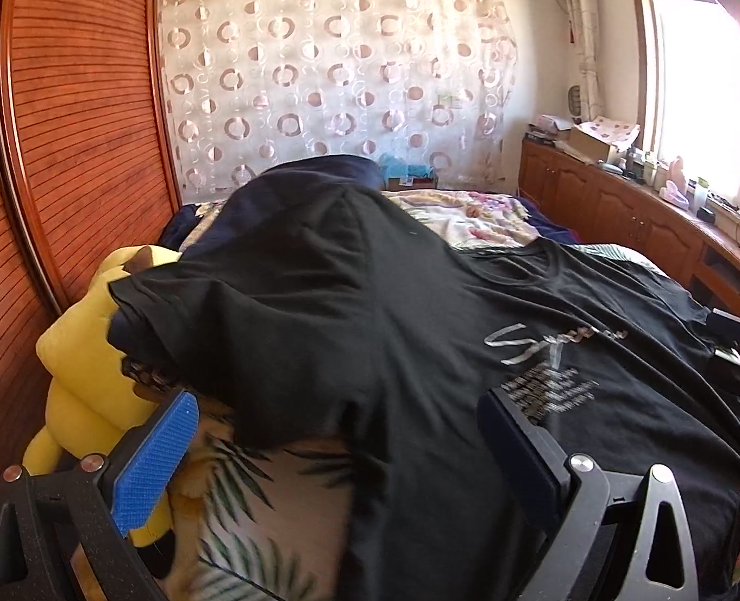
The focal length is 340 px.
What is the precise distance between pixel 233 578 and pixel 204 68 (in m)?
2.121

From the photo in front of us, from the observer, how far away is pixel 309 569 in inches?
5.55

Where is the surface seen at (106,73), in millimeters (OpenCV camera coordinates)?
(-621, -563, 475)

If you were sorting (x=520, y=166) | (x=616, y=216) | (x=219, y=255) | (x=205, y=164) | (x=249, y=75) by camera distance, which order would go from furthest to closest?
1. (x=520, y=166)
2. (x=205, y=164)
3. (x=249, y=75)
4. (x=616, y=216)
5. (x=219, y=255)

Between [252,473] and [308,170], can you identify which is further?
[308,170]

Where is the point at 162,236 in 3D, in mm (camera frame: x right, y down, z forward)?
(-625, -196, 865)

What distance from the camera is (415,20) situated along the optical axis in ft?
4.650

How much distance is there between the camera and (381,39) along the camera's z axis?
1.474 metres

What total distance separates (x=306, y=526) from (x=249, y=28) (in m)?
2.090

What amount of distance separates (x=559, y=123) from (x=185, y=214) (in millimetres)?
2055

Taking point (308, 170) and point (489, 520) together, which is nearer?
point (489, 520)

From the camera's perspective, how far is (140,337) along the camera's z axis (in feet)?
0.528

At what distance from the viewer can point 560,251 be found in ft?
1.392

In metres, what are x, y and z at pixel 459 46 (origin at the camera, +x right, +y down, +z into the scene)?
(0.583, -1.503, 1.522)

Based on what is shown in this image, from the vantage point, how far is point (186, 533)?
15.0 centimetres

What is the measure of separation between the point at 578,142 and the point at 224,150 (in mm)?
2077

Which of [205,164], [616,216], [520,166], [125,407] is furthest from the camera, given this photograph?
[520,166]

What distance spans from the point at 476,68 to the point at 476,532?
2.198 m

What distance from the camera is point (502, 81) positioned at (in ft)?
5.430

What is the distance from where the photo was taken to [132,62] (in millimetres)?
579

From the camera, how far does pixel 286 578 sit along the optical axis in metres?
0.135

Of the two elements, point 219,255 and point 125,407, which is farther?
point 125,407

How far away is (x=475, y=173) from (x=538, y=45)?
3.549 ft
